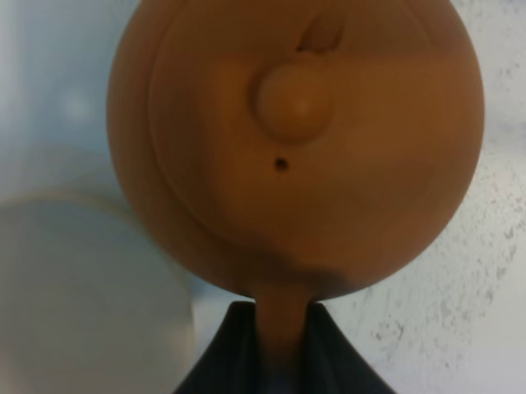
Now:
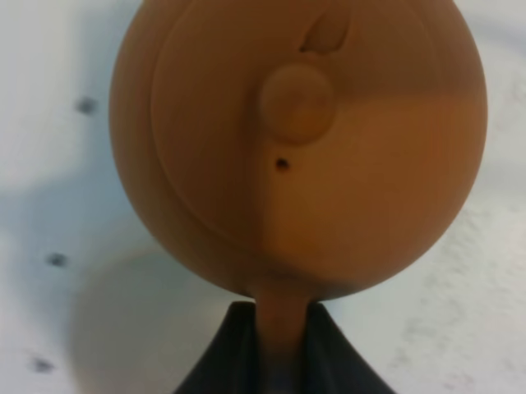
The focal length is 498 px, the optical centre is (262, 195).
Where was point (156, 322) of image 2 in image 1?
[34, 282]
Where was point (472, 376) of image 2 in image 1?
[400, 321]
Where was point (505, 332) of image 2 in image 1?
[436, 270]
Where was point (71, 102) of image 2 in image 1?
out of view
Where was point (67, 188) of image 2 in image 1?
out of view
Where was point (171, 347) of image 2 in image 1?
[54, 310]
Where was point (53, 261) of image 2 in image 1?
out of view
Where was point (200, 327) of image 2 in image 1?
[86, 285]
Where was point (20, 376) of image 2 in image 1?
out of view
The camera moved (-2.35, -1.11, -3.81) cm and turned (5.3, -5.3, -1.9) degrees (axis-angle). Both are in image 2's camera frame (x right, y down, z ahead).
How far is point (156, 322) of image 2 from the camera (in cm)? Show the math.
Match in image 1: (34, 282)
Lens distortion: small
Without the rotation = (34, 282) rotated by (-5.3, 5.3, 1.9) degrees = (80, 319)
Shift in x = 80 − 156 = -76 px
Pixels from centre = 80 − 262 = -182 px
Depth = (focal length × move right − pixels from centre × move ahead) ÷ shift = (498 × (-2.35) − (-182) × (-3.81)) ÷ (-76) = (-1170.3 − 693.42) ÷ (-76) = -1863.72 ÷ (-76) = 24.5 cm
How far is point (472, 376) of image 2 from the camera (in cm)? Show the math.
Match in image 1: (400, 321)
Lens distortion: small
Without the rotation = (400, 321) rotated by (-5.3, 5.3, 1.9) degrees = (451, 382)
Shift in x = 451 − 472 = -21 px
Pixels from centre = 451 − 262 = 189 px
Depth = (focal length × move right − pixels from centre × move ahead) ÷ shift = (498 × (-2.35) − 189 × (-3.81)) ÷ (-21) = (-1170.3 − (-720.09)) ÷ (-21) = -450.21 ÷ (-21) = 21.4 cm
